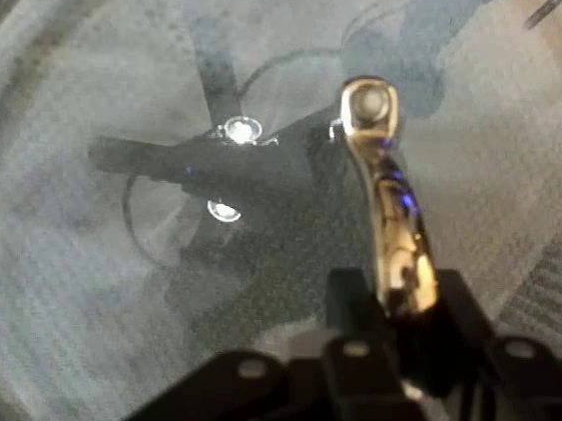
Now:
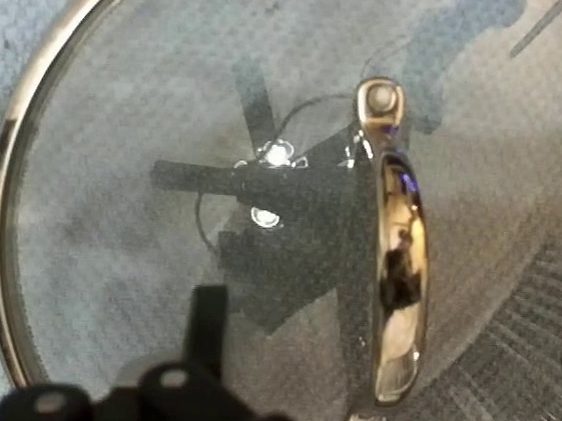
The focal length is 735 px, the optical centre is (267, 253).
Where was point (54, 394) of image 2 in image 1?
on the gripper
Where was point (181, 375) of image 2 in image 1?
on the gripper
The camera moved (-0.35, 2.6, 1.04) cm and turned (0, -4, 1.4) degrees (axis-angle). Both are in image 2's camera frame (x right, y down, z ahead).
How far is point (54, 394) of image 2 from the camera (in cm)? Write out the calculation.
Match in image 1: it moves with the camera, so can't triangulate
Estimated depth ≈ 11.2 cm
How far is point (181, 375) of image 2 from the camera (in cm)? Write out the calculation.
Match in image 1: it moves with the camera, so can't triangulate
Estimated depth ≈ 12.0 cm
